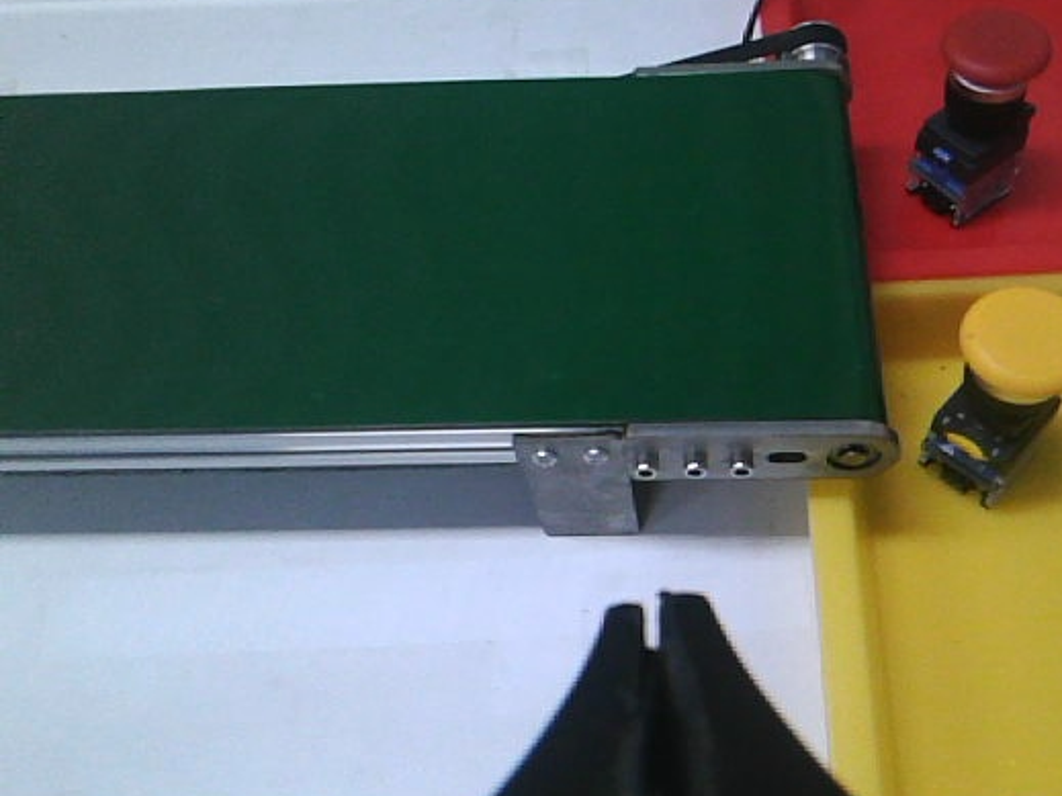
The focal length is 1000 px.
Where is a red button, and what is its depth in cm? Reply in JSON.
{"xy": [993, 48], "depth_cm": 36.0}
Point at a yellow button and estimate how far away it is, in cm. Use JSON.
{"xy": [1026, 336], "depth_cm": 29.5}
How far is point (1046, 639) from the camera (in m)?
0.33
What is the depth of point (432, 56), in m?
0.49
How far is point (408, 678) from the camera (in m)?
0.33
